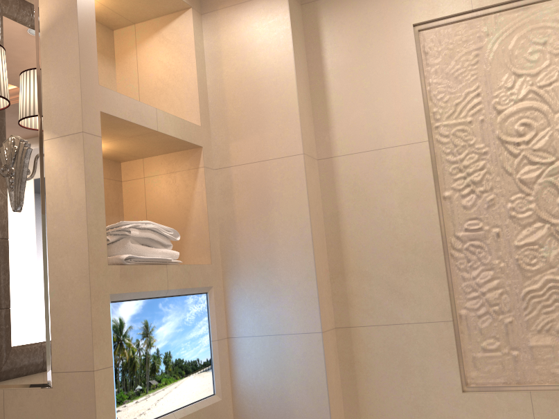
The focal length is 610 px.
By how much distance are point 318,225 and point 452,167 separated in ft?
1.72

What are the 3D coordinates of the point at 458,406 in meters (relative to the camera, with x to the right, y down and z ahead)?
(0.61, 0.67, 2.12)

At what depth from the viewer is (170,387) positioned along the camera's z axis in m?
1.95

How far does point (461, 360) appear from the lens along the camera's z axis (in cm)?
214

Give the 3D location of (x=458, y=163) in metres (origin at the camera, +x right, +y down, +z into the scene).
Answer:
(0.64, -0.16, 2.20)

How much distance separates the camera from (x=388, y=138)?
2277 millimetres

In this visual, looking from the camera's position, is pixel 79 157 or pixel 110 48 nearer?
pixel 79 157

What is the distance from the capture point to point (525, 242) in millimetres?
2099

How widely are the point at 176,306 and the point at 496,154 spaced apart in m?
1.22

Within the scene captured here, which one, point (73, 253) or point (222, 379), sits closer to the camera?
point (73, 253)

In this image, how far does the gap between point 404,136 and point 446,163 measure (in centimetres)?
18

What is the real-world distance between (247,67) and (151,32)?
44 cm

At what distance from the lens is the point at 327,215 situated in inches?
92.2

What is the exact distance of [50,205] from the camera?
66.7 inches

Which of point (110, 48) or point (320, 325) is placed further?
point (110, 48)

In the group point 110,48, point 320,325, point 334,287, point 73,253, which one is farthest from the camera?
point 110,48

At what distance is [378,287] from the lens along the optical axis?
7.38ft

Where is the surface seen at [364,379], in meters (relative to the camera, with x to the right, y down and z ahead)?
(0.30, 0.61, 2.24)

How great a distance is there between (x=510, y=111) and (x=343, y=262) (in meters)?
0.80

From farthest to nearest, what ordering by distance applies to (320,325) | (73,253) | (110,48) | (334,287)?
(110,48), (334,287), (320,325), (73,253)

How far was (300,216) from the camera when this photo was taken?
223 centimetres

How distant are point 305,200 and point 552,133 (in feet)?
2.85

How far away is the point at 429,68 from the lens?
2.27 m
